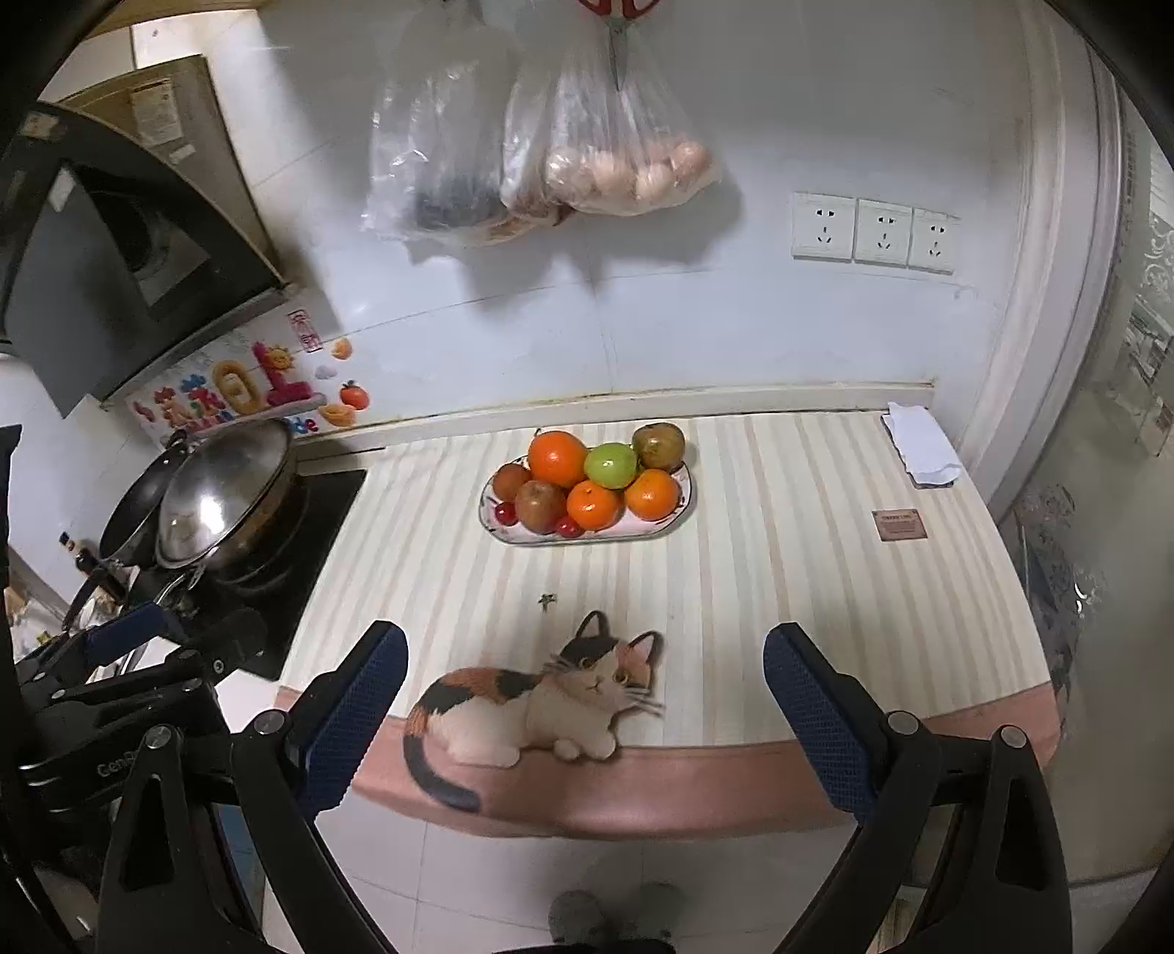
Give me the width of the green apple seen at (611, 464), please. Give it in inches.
About 2.5 in.
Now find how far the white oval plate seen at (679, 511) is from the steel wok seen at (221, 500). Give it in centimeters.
About 63.7 cm.
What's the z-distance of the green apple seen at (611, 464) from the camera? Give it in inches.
About 19.9 in.
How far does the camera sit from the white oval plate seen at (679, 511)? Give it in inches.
About 20.6 in.
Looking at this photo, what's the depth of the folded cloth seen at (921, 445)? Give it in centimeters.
About 51.5 cm.
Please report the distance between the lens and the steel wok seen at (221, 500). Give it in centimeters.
About 50.1 cm.
